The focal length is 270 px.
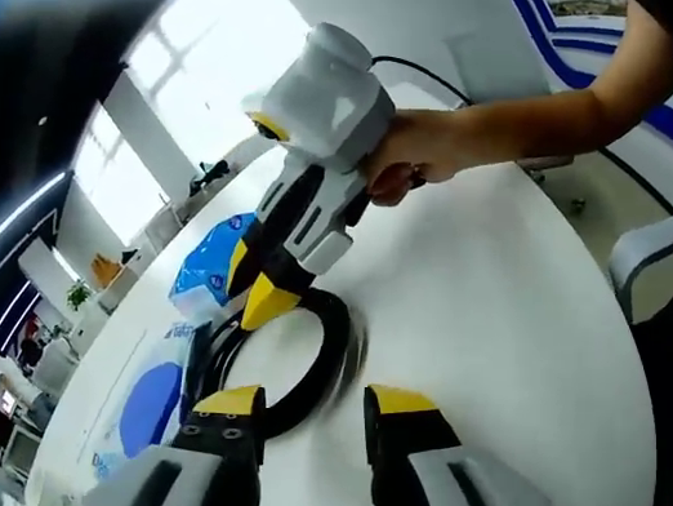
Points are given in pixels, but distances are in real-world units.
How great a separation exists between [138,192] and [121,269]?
1.229 metres

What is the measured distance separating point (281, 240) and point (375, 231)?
0.097 metres

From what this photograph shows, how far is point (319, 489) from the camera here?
0.314 feet

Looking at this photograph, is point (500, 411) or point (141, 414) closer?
point (500, 411)

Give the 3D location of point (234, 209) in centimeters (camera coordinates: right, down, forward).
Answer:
(-28.5, -12.2, 72.1)

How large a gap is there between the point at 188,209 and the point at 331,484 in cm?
307.9

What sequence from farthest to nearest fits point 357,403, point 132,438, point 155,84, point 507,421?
point 155,84 → point 132,438 → point 357,403 → point 507,421

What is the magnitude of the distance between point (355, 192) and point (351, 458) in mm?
145

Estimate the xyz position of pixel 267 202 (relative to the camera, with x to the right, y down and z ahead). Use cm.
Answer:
(-5.4, -4.0, 20.7)

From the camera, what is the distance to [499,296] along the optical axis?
0.438 ft

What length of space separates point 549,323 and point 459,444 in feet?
0.277

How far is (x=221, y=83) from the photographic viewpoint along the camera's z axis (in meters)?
2.134

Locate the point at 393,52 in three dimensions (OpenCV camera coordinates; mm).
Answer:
(472, -1574, 1692)

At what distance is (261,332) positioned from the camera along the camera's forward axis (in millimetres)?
223

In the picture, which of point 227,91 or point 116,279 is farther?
point 116,279

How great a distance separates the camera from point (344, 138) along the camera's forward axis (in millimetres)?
139

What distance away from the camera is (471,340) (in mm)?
124

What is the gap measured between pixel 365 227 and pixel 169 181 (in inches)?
138.15

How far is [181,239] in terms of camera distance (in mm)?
930

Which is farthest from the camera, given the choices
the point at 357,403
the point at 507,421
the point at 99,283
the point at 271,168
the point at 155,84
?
the point at 99,283

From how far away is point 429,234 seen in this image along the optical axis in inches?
8.23

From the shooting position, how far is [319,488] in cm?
9.6

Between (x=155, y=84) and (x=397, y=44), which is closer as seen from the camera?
(x=397, y=44)
